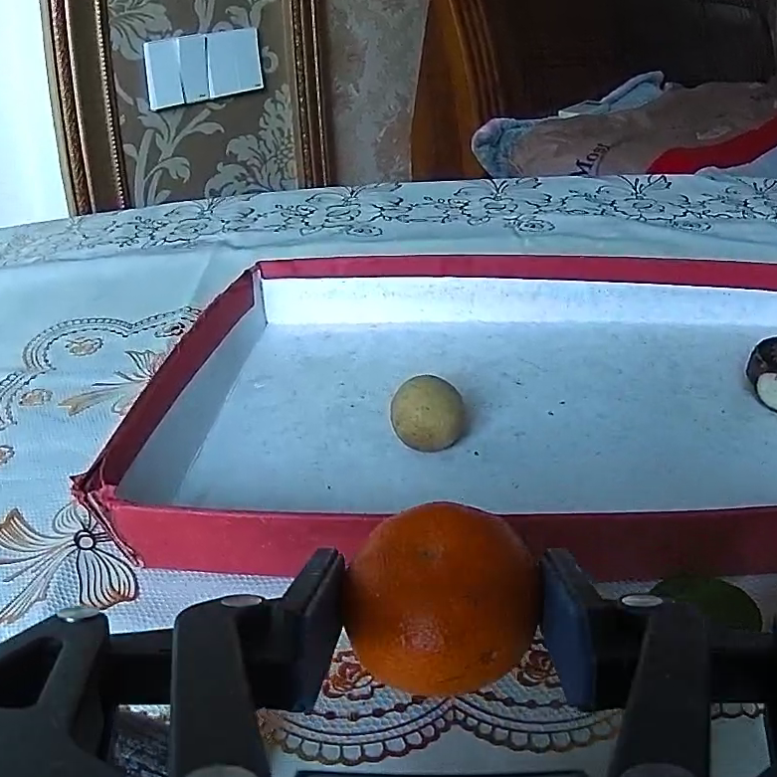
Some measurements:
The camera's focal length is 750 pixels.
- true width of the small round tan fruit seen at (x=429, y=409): 3 centimetres
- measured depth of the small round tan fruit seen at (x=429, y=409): 27 centimetres
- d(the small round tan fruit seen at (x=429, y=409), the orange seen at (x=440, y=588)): 14 centimetres
